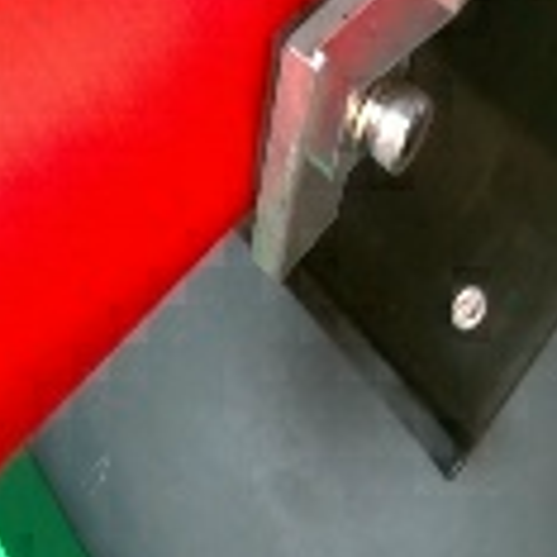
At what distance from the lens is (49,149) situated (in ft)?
0.332

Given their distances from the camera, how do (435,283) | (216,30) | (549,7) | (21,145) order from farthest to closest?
(435,283) → (549,7) → (216,30) → (21,145)

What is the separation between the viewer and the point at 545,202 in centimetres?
26.4

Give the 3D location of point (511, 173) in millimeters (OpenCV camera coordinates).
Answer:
(76, -26, 268)

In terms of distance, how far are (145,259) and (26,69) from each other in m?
0.028

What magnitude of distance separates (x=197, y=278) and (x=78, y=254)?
198mm

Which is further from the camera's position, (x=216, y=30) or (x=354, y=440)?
(x=354, y=440)

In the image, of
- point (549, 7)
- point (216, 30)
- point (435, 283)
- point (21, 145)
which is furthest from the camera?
point (435, 283)

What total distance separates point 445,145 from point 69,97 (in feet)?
0.627

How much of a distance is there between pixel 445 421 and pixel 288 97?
156 mm

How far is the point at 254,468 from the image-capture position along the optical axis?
0.950 feet

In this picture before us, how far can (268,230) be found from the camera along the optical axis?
13.5cm

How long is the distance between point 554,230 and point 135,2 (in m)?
0.186

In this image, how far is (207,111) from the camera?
0.119m

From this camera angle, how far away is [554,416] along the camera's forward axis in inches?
10.44

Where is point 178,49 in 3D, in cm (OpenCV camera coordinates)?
(-1.6, -2.7, 11.6)

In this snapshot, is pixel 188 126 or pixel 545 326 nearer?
pixel 188 126

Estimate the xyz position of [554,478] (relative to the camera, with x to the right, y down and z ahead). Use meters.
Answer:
(0.088, 0.049, 0.264)

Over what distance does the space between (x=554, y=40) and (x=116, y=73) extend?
17.9 centimetres

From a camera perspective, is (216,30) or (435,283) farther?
(435,283)

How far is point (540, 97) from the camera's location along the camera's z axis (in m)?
0.259

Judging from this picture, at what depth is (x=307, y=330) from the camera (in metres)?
0.289

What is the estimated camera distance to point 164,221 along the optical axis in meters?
0.116
